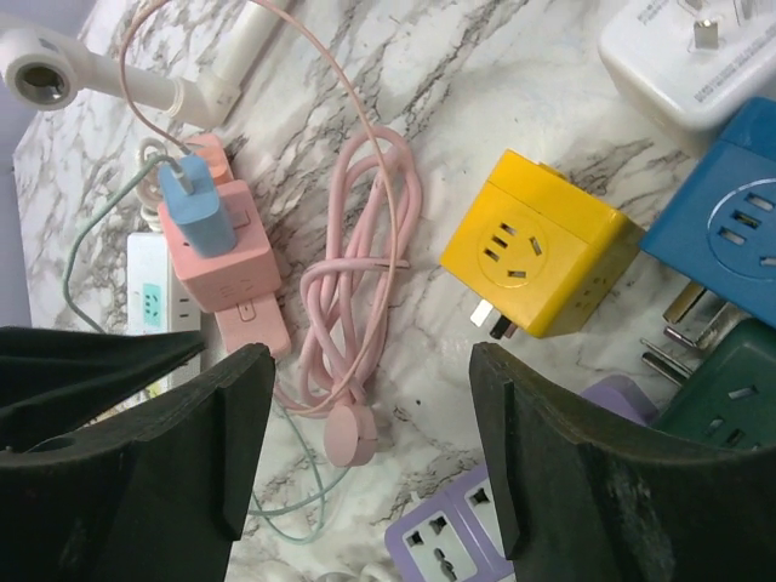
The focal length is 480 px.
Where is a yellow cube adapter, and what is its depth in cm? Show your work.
Pixel: (534, 255)
Endpoints: (502, 314), (579, 188)
Apparent span = √((579 - 502)² + (314 - 188)²) = 148 px
True span ≈ 5.8 cm
Depth = focal length · true span / apparent span = 480 · 5.8 / 148 = 18.8 cm
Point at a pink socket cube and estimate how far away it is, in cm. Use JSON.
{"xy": [221, 254], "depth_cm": 29.2}
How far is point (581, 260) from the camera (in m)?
0.180
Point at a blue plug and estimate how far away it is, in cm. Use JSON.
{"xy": [195, 207], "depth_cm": 25.6}
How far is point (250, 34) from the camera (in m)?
0.369
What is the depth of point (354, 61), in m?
0.332
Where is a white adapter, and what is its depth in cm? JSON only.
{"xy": [691, 60], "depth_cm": 16.1}
